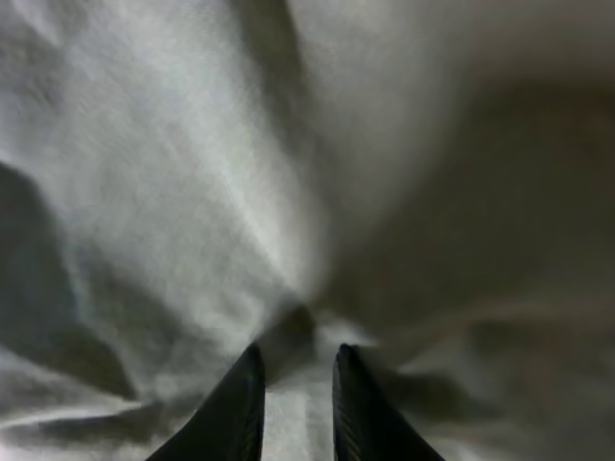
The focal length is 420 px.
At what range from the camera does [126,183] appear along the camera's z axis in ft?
0.33

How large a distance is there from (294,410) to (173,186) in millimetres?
66

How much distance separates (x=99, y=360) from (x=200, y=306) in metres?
0.04

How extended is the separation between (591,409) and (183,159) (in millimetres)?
109

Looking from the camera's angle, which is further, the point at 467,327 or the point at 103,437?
the point at 103,437

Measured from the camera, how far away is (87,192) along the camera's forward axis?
4.05 inches

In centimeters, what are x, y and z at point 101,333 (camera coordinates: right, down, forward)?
(-5.6, 2.8, 11.3)

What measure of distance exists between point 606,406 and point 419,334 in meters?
0.04

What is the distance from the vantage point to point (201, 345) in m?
0.11

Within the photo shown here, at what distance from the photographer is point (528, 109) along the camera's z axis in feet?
0.26

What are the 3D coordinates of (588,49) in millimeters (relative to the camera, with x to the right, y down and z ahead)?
(49, -31, 72)

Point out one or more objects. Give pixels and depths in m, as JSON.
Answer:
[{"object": "cloth", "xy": [153, 181], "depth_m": 0.099}]

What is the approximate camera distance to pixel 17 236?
109 millimetres

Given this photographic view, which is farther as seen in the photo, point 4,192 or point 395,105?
point 4,192

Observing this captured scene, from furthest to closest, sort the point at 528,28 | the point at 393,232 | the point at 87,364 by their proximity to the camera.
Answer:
1. the point at 87,364
2. the point at 393,232
3. the point at 528,28

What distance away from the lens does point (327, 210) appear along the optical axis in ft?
0.30

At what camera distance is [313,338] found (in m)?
0.10

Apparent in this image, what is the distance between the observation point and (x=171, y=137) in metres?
0.09
